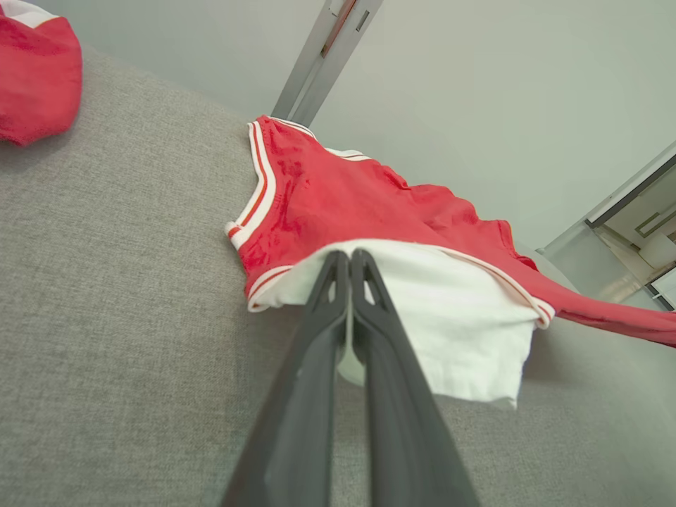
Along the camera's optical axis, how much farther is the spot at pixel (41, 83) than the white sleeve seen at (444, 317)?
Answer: approx. 2.7 in
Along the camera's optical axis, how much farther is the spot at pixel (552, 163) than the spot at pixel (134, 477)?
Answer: approx. 30.9 in
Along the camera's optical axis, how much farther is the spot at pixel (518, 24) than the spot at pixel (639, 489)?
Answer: approx. 13.0 in
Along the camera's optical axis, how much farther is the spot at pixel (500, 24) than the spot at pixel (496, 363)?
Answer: approx. 19.1 in
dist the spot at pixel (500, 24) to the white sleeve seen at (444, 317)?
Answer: approx. 28.5 in
